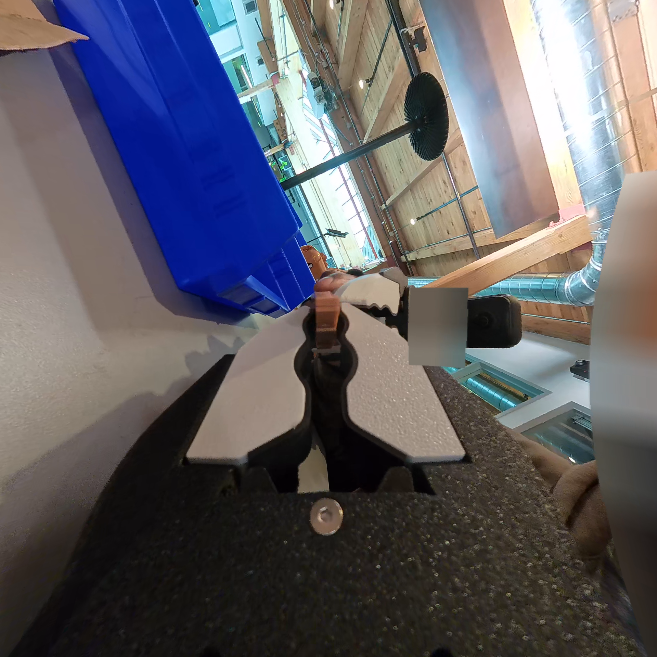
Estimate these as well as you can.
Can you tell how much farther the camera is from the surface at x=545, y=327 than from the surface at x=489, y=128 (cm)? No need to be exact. About 130 cm.
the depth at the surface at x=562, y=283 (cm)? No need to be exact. It's roughly 204 cm from the lens.
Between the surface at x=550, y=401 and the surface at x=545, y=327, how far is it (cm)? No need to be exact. I'd say 139 cm.
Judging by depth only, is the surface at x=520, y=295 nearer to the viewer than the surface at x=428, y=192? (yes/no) yes
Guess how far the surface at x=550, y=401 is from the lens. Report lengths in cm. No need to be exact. I'd estimate 225 cm.
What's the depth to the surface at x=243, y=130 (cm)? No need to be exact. 20 cm or so.
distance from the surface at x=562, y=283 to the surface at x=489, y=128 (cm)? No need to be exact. About 123 cm.
